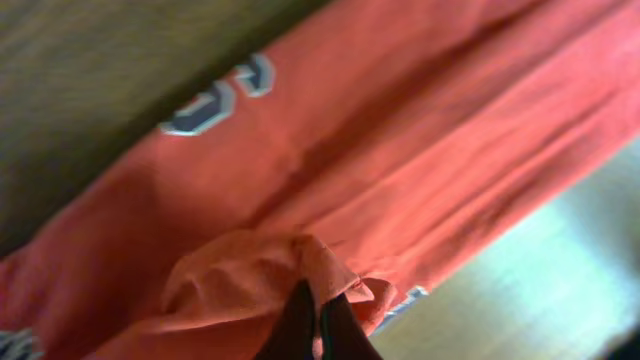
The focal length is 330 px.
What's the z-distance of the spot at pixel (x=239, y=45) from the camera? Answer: approximately 140 millimeters
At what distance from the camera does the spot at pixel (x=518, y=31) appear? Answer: approximately 174 millimeters
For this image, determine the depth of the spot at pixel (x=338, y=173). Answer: approximately 169 millimeters
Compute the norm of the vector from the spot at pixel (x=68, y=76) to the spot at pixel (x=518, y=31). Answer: approximately 216 millimeters
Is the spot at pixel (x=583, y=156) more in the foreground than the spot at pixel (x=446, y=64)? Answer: no
